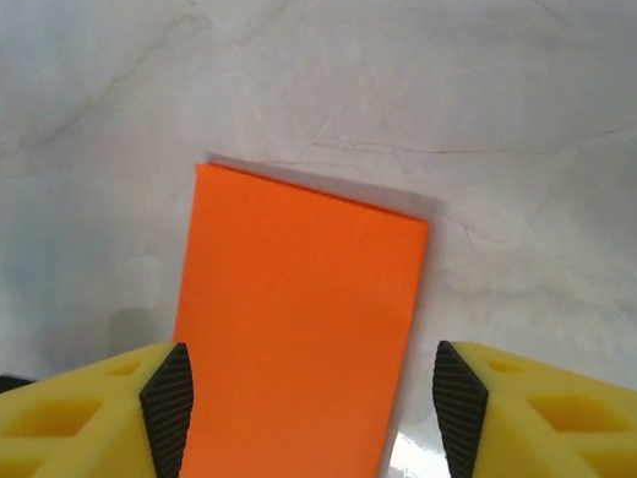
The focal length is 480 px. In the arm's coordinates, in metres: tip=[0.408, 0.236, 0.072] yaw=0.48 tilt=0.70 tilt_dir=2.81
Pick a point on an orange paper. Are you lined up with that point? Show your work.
Orange paper: pixel (300, 282)
Where the gripper would land, going straight down: (412, 305)
Error right in the picture ≈ -0.040 m
Error up in the picture ≈ 0.004 m
Picture right, in the arm's axes = (cos(yaw), sin(yaw)) = (cos(0.48), sin(0.48)) = (0.887, 0.462)
Picture up, in the arm's axes = (-sin(yaw), cos(yaw)) = (-0.462, 0.887)
Move = error right × picture right + error up × picture up = -0.040 × (0.887, 0.462) + 0.004 × (-0.462, 0.887) = (-0.037, -0.015) m
New position = tip + move = (0.408, 0.236) + (-0.037, -0.015) = (0.371, 0.221) m
Length of the move = √((-0.037)² + (-0.015)²) = 0.040 m
Lined up (within 0.02 m)? 0.040 ≥ 0.02, so no
